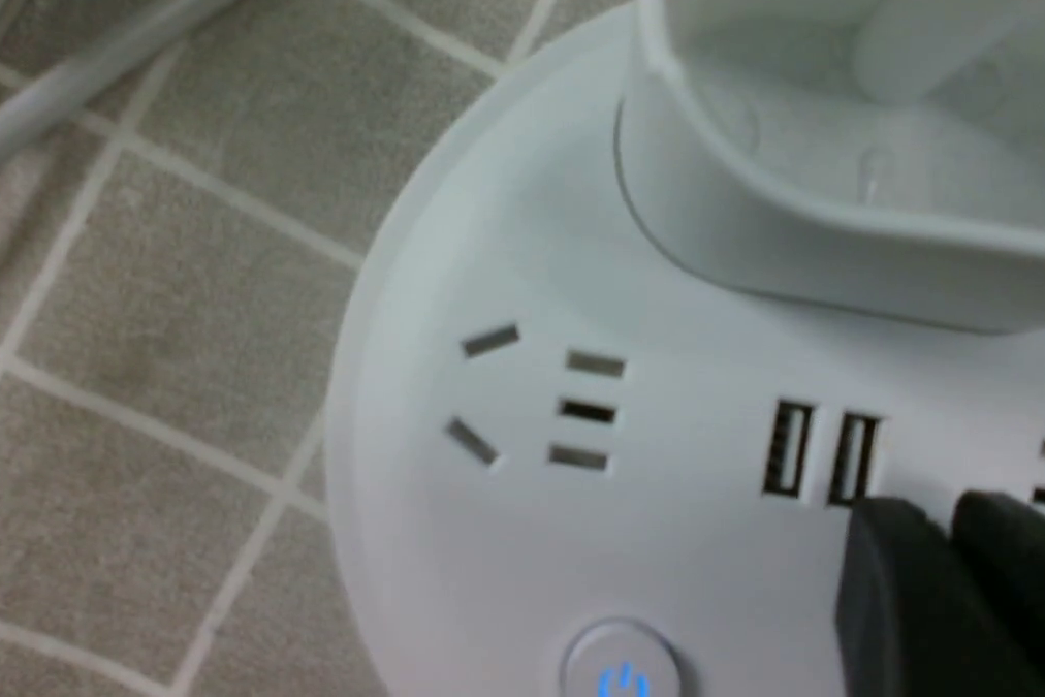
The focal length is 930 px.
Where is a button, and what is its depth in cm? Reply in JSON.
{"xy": [618, 662], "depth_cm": 12.4}
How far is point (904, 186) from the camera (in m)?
0.124
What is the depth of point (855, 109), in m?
0.124
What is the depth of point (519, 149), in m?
0.127
